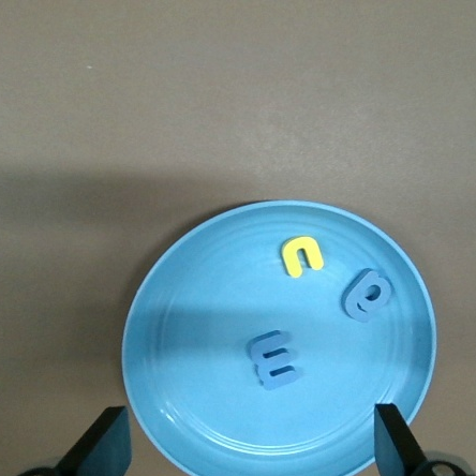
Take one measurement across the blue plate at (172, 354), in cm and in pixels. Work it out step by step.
Physical span ≈ 19.7 cm
Opposite edges: (171, 460), (385, 234)
Apparent span = √((385 - 171)² + (460 - 234)²) = 311 px
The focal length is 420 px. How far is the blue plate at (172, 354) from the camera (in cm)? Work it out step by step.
Depth = focal length · physical span / apparent span = 420 · 19.7 / 311 = 26.6 cm
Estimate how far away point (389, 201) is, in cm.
27.4
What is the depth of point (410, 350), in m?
0.281
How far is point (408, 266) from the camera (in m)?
0.258
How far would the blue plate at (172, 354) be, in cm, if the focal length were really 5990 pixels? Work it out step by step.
Depth = focal length · physical span / apparent span = 5990 · 19.7 / 311 = 379.4 cm
